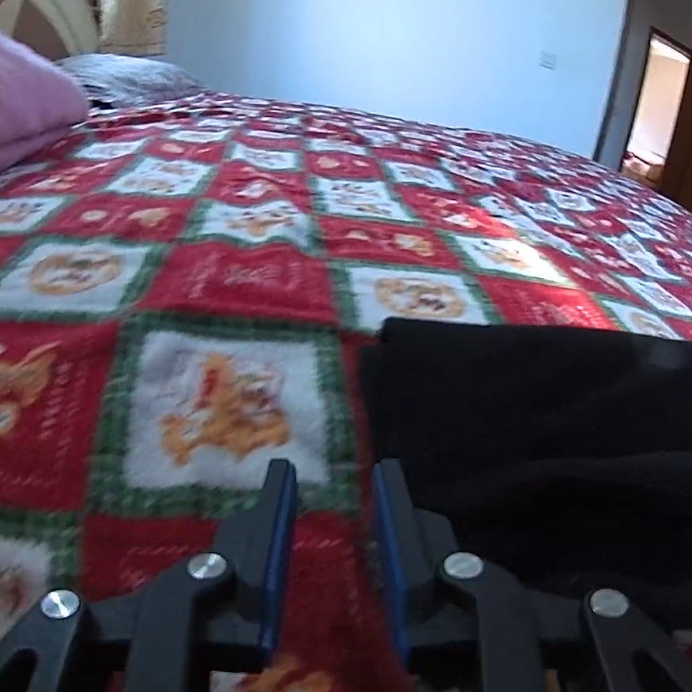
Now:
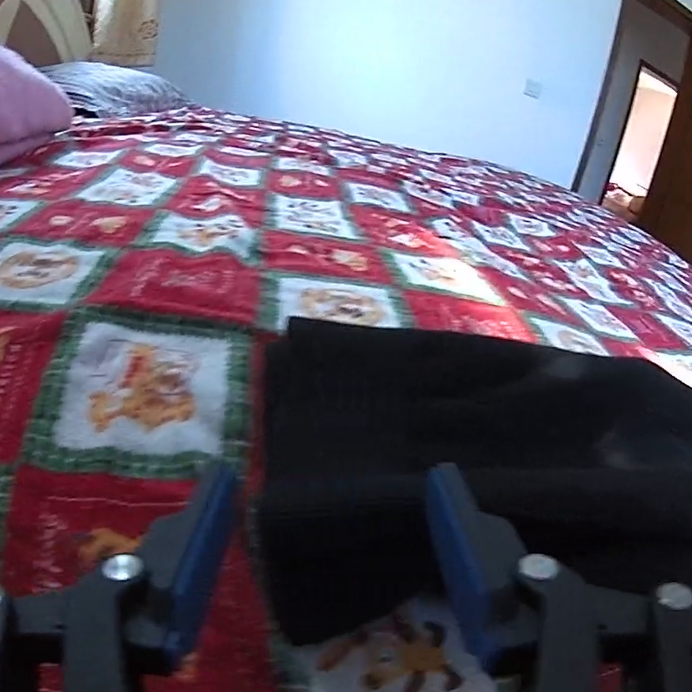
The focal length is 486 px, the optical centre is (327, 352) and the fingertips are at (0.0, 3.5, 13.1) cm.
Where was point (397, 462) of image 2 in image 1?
[512, 467]
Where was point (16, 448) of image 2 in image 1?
[80, 492]
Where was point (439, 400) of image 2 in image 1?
[549, 401]
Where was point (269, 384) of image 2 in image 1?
[368, 394]
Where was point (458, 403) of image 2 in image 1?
[568, 403]
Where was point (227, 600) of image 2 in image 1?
[359, 654]
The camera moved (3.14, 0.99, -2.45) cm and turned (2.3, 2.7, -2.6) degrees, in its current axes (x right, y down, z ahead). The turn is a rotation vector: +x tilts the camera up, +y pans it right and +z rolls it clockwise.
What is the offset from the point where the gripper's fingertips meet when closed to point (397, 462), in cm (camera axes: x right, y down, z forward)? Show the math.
Match in image 1: (512, 467)
Lens distortion: too large to triangulate
Depth by eye ≈ 15.8 cm
Right of the camera = (x - centre x) * depth / focal length = (397 - 327) * 15.8 / 486 = 2.3 cm
Down from the camera = (y - centre y) * depth / focal length = (462 - 352) * 15.8 / 486 = 3.6 cm
Offset = (right, down, depth) - fingertips = (2.3, 3.6, 15.8) - (0.0, 3.5, 13.1) = (2.3, 0.1, 2.7) cm
Is that point where the fingertips would close? no
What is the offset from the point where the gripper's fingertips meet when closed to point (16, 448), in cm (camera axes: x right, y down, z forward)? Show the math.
Match in image 1: (80, 492)
Lens distortion: significant, but it mostly cancels in the depth
Corrected for the turn = (80, 492) rotated by (-2.3, -2.7, 2.6) degrees = (40, 505)
Shift in y = 505 - 448 = 57 px
Pixels from centre = 505 - 352 = 153 px
Depth = (focal length * move down - pixels from centre * move ahead) / shift = (486 * 0.99 - 153 * (-2.45)) / 57 = (481.14 - (-374.85)) / 57 = 855.99 / 57 = 15.0 cm
Right of the camera ≈ -11.5 cm
Down from the camera ≈ 3.5 cm
Offset = (right, down, depth) - fingertips = (-11.5, 3.5, 15.0) - (0.0, 3.5, 13.1) = (-11.5, 0.0, 1.9) cm
Is that point where the fingertips would close? no
